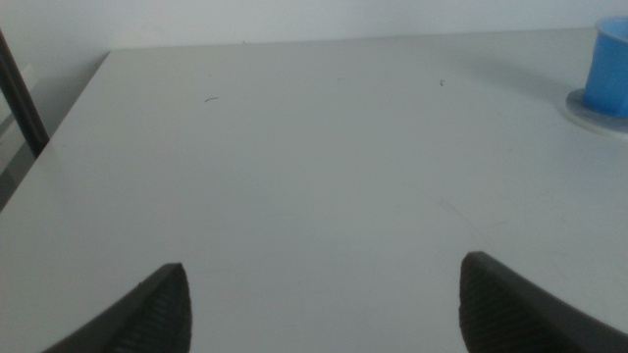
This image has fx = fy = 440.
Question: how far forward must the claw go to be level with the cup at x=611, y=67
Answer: 315 millimetres

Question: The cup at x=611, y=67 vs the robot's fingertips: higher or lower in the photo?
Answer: Higher

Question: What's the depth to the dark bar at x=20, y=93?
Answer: 422 millimetres

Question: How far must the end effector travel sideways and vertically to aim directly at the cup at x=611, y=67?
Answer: Right by 269 millimetres, up by 20 millimetres

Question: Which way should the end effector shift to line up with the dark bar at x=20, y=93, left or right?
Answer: Left

